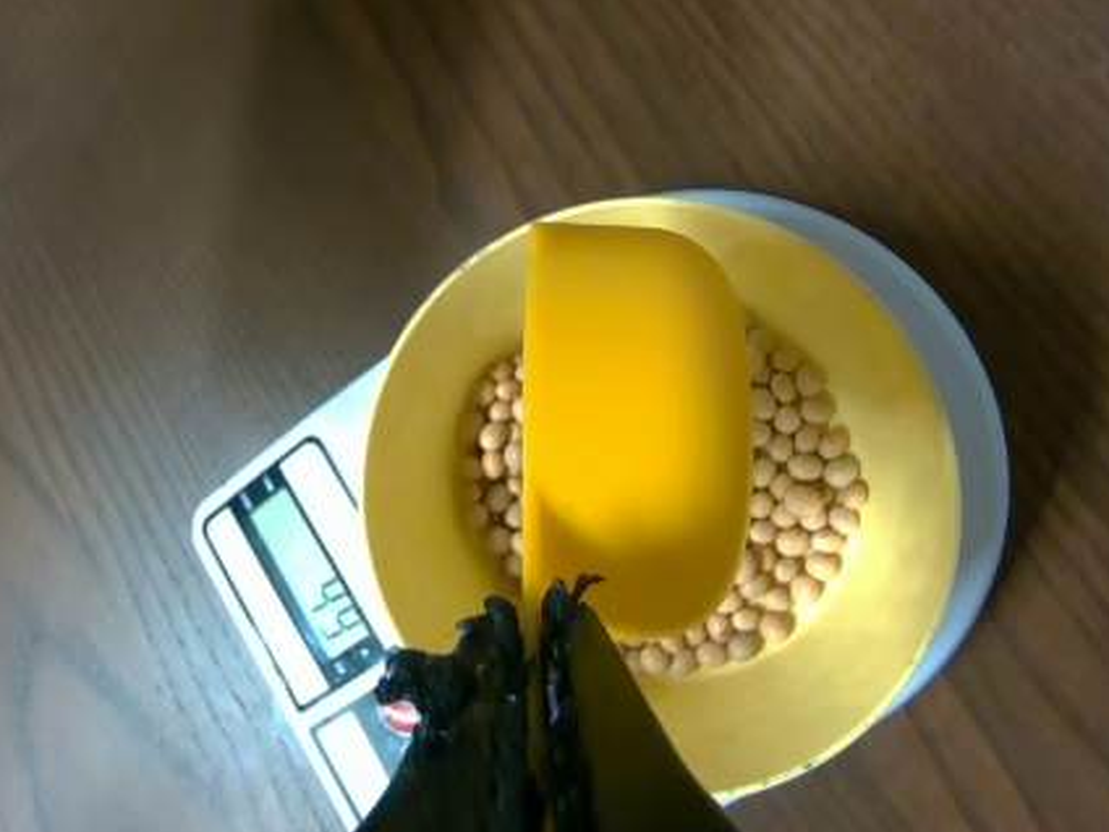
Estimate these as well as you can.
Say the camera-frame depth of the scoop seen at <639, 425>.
That's 11.6 cm.
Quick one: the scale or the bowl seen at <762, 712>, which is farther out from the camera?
The scale is more distant.
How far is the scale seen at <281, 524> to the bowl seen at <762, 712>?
That's roughly 15.1 cm.
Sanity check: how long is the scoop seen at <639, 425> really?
It's 6.0 cm long.
